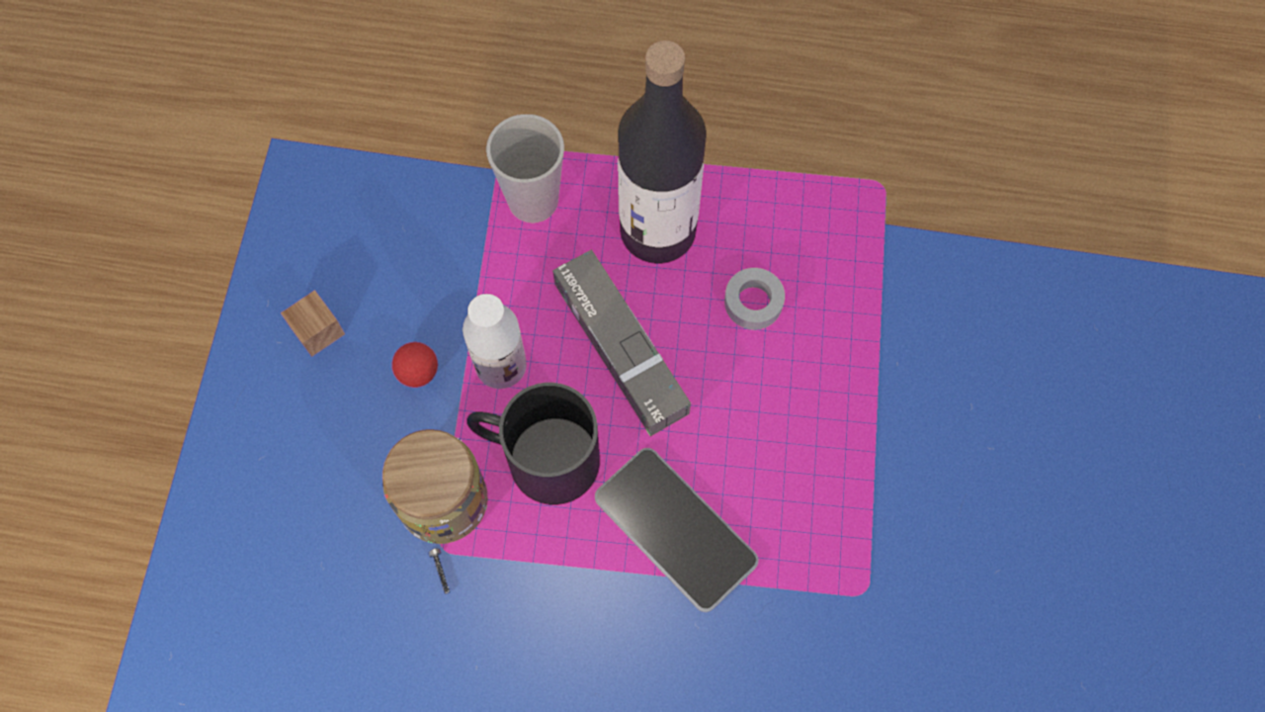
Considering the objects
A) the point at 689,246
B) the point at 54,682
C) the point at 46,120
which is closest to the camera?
the point at 689,246

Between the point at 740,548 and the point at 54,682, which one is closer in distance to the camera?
the point at 740,548

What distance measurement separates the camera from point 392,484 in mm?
1093

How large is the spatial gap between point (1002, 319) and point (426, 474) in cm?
57.0

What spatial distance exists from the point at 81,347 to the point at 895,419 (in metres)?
1.309

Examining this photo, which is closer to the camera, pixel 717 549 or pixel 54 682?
pixel 717 549

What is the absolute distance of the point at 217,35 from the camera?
2152 mm

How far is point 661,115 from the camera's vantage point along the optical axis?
1054 millimetres

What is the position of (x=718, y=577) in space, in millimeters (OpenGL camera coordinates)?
(77, -197, -1157)

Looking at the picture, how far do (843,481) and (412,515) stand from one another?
39.4cm

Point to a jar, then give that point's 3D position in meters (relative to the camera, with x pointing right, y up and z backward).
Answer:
[435,486], at (-0.166, -0.109, -1.092)

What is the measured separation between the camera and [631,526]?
1.173 m

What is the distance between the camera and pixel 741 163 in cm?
206.8

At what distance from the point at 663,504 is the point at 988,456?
0.306 metres

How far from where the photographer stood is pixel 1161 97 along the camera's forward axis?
211.0cm

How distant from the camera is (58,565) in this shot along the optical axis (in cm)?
184.5

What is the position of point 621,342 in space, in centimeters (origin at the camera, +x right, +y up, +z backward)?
(-1.1, 1.2, -120.6)

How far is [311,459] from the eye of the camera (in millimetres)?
1206
